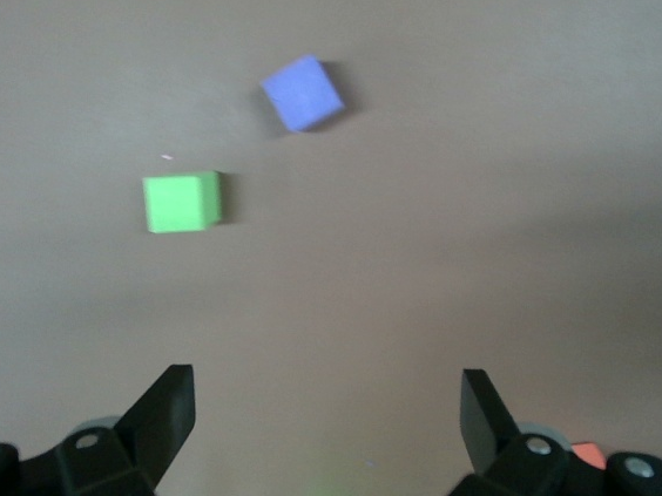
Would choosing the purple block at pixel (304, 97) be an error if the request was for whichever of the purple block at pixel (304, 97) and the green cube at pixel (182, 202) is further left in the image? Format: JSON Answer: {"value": "yes"}
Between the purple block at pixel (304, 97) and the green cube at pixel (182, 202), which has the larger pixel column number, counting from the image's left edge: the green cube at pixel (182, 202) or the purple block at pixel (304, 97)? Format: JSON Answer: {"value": "the purple block"}
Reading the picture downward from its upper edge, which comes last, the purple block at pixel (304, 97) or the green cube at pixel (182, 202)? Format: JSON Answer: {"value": "the green cube"}
